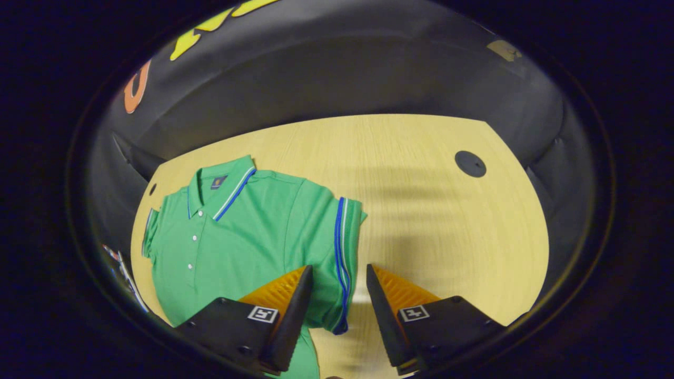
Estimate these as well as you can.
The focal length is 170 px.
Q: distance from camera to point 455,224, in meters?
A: 0.155 meters.
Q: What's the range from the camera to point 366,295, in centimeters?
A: 13.1 centimeters.
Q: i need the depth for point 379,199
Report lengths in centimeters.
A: 18.9 centimeters.
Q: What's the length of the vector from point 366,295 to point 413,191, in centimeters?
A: 14.0 centimeters.
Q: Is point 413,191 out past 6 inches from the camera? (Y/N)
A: Y.
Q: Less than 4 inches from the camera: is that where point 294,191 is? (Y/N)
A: N.
